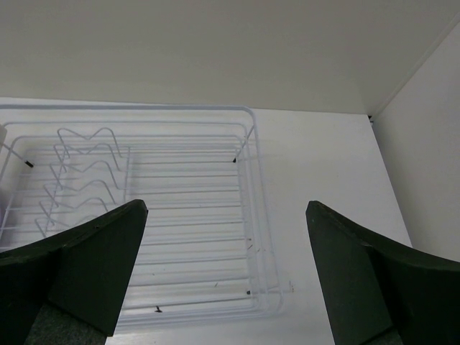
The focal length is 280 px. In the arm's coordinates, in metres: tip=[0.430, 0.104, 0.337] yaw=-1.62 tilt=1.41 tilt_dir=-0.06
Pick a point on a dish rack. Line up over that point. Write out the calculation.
Dish rack: pixel (185, 159)
Where the gripper would land: (214, 291)
Error right in the picture ~ -0.064 m
Error up in the picture ~ 0.227 m
Picture right, in the arm's axes = (cos(yaw), sin(yaw)) = (cos(-1.62), sin(-1.62)) = (-0.049, -0.999)
Picture up, in the arm's axes = (-sin(yaw), cos(yaw)) = (0.999, -0.049)
Move = error right * picture right + error up * picture up = -0.064 * (-0.049, -0.999) + 0.227 * (0.999, -0.049) = (0.230, 0.053) m
Target = tip + move = (0.430, 0.104) + (0.230, 0.053) = (0.660, 0.157) m
Distance to move = sqrt(0.230**2 + 0.053**2) = 0.236 m
Lined up already (within 0.02 m)? 0.236 >= 0.02, so no
